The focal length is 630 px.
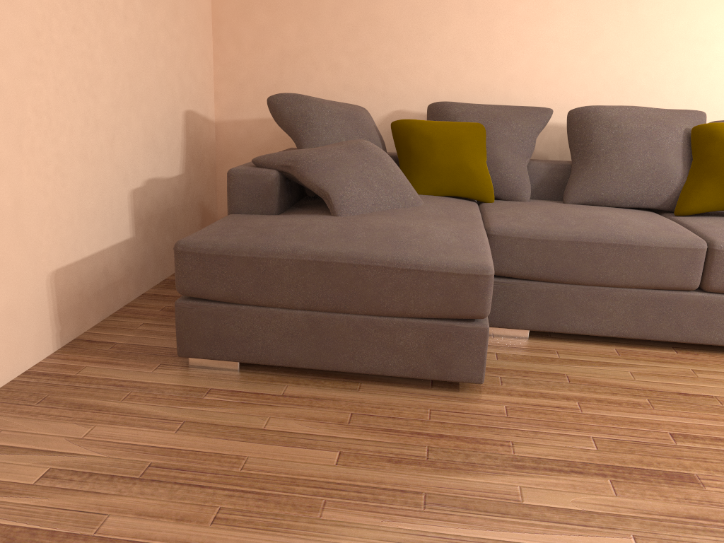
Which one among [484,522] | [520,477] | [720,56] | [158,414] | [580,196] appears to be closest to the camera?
[484,522]

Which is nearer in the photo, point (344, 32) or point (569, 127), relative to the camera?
point (569, 127)

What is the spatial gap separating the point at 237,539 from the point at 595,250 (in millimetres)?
2035

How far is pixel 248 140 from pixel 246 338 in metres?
2.27

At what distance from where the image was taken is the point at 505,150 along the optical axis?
3.67 meters

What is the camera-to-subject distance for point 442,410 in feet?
7.74

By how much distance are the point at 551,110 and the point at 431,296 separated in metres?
2.00

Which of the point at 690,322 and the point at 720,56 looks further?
the point at 720,56

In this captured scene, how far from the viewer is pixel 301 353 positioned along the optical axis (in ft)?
8.29

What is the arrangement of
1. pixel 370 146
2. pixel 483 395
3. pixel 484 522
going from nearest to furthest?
pixel 484 522, pixel 483 395, pixel 370 146

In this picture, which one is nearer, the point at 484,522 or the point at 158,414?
the point at 484,522

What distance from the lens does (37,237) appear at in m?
2.57

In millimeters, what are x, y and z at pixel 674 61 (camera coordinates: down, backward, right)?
(-1324, -3946, 1964)

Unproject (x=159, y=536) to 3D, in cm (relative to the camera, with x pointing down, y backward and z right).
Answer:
(70, -165, -53)

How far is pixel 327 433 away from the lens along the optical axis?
218 cm

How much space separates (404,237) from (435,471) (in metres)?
0.96

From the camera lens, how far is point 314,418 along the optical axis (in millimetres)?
2266

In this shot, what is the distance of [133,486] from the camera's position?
1851mm

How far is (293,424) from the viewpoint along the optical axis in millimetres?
2223

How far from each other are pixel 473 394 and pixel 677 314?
45.5 inches

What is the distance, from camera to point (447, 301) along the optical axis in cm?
238

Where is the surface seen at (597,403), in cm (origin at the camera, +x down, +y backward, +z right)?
(52, -246, 92)

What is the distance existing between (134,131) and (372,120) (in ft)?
4.64
